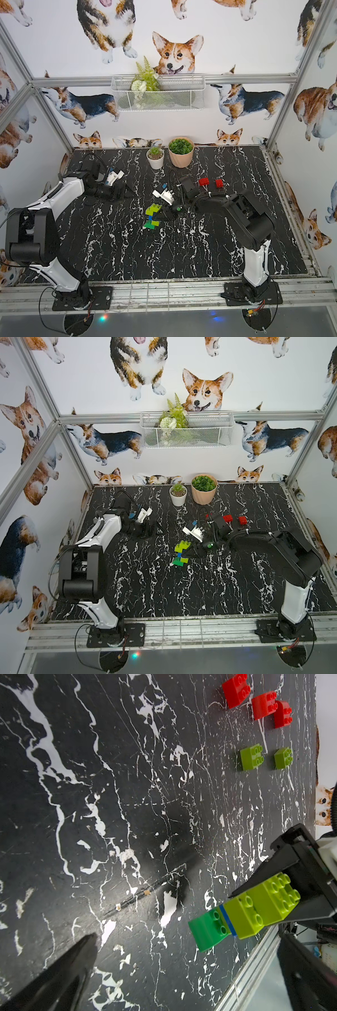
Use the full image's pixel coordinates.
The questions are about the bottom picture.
- the dark green brick @ (208,931) width (cm): 3.1
- true distance the thin blue brick @ (231,928) to the dark green brick @ (208,931) (cm): 2.2
- the dark green brick @ (208,931) distance from viewpoint (cm): 18.1
